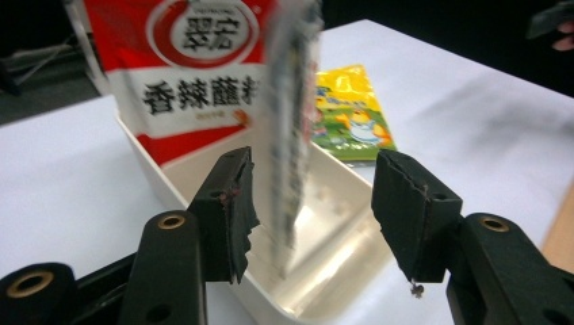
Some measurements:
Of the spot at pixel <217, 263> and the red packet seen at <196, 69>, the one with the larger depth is the red packet seen at <196, 69>.
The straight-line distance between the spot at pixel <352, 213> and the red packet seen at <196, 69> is 19cm.
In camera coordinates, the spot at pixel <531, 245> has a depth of 6cm.
